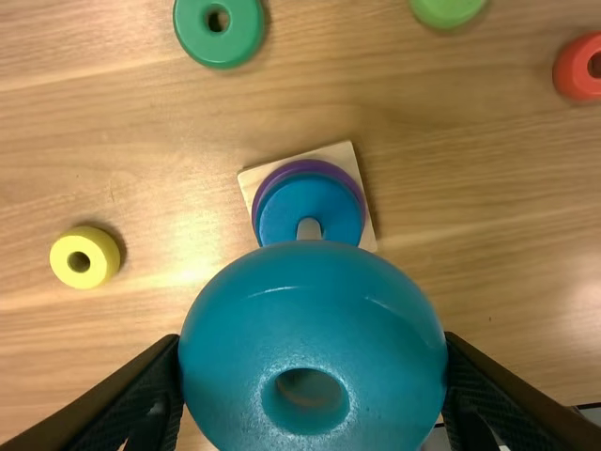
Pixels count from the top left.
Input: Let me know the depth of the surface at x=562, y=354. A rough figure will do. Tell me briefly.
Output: I'd estimate 32cm.
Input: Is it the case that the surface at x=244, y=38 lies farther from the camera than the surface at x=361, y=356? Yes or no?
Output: Yes.
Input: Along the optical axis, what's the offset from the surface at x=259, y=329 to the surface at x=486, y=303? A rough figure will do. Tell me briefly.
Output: by 23cm
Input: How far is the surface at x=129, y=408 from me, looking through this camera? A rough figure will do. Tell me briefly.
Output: Around 6cm.
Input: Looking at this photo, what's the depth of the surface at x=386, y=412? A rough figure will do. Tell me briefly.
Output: The depth is 8cm.
